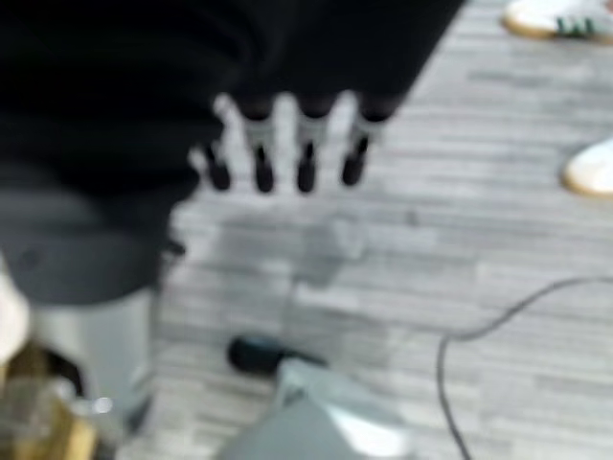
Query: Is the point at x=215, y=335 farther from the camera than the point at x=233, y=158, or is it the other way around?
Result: the point at x=233, y=158
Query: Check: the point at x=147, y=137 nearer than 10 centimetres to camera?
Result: yes
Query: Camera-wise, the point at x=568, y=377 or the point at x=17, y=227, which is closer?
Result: the point at x=17, y=227
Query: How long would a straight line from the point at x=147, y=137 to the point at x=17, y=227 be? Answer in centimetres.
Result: 4.2 centimetres
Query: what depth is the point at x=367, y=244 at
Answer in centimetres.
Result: 62.8 centimetres
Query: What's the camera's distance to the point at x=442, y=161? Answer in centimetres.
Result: 65.1 centimetres
